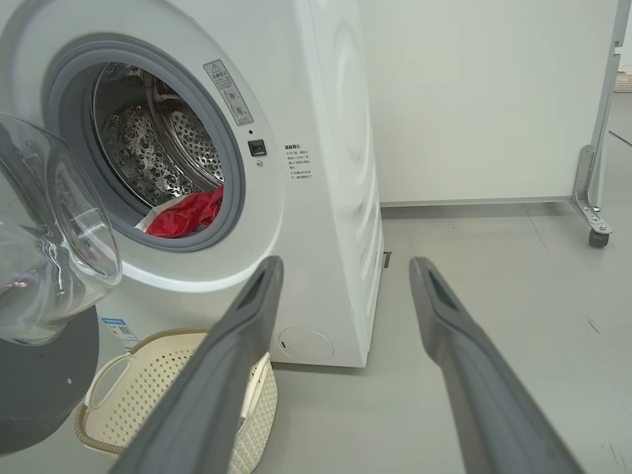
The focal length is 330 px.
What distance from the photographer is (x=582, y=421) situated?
0.467 meters

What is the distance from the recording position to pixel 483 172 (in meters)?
0.958

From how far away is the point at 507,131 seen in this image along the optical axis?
0.883 m

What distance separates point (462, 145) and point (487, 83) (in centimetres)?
16.3

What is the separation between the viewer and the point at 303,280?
0.525 meters

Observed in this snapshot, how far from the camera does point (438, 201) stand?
40.88 inches

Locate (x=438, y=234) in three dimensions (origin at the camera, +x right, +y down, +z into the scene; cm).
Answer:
(39.1, -0.9, 102.6)

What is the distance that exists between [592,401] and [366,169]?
0.579 meters

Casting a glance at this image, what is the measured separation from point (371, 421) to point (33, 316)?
501mm

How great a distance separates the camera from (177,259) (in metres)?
0.589

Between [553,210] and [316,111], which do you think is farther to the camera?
[553,210]

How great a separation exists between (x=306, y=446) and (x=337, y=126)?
20.20 inches

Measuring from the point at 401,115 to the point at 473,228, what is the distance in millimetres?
419

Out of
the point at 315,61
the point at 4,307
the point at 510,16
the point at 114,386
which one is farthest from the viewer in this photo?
the point at 510,16

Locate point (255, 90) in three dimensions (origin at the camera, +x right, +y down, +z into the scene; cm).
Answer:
(-7.0, -16.9, 39.2)

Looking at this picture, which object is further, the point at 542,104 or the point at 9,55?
the point at 542,104

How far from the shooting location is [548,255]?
839 mm

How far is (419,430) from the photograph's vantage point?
0.512 meters

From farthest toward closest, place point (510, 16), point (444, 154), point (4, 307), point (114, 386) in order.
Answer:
point (444, 154), point (510, 16), point (114, 386), point (4, 307)

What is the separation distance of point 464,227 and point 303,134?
804 millimetres

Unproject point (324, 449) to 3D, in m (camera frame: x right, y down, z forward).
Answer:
(0.014, 0.355, 0.518)

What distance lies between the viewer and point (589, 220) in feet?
2.785

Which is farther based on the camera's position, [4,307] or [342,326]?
[342,326]
